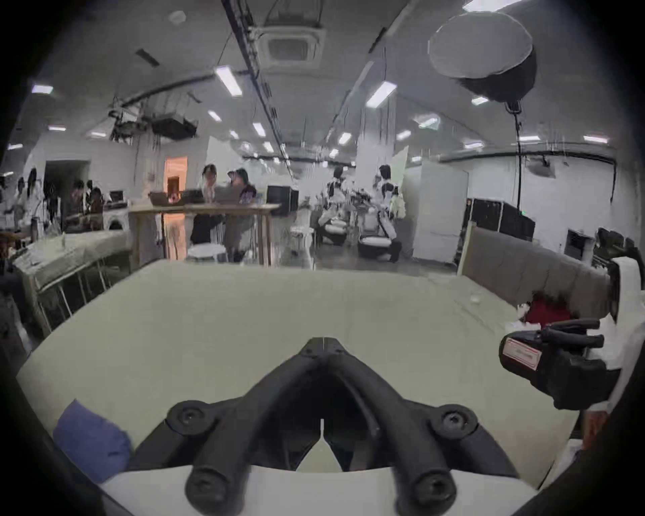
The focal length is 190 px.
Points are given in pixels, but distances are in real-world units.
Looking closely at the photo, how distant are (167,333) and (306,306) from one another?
17.98 inches

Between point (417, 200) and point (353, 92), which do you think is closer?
point (417, 200)

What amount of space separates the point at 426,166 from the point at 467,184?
917 mm

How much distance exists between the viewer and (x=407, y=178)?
3355 millimetres

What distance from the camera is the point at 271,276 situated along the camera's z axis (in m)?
0.85

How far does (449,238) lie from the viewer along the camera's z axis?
9.776ft

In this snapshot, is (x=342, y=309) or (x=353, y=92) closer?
(x=342, y=309)

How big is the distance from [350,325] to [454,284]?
2.592ft

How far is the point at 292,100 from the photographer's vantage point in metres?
5.73

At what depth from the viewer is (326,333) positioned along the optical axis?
1.682 feet

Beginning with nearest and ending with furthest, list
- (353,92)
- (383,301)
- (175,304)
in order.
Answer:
(175,304) < (383,301) < (353,92)

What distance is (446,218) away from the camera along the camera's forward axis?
2.89 meters

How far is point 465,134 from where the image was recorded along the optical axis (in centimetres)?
551.1

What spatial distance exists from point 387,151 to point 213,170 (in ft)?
17.11

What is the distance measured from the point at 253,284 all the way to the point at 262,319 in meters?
0.26

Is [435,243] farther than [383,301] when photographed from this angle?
Yes

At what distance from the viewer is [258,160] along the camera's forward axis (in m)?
7.47

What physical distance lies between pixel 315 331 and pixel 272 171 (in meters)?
8.47

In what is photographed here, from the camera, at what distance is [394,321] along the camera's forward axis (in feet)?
1.94

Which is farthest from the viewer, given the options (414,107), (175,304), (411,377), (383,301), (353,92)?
(414,107)

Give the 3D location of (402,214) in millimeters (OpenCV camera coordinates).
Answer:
(1527, -844, 3399)

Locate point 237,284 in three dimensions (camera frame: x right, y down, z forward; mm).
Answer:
(-355, 108, 738)

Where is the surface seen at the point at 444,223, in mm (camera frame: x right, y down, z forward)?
(2155, -626, 2912)
